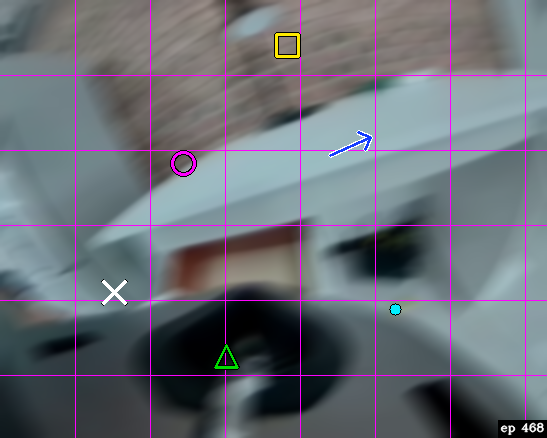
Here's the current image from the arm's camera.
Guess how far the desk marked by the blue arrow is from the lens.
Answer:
about 128 mm
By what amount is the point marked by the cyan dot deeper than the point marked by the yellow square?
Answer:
about 189 mm
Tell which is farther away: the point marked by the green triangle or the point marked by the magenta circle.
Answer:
the point marked by the magenta circle
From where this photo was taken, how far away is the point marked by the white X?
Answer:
about 455 mm
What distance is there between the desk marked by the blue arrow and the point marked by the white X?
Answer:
about 793 mm
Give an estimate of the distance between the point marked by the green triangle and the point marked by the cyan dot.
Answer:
about 851 mm
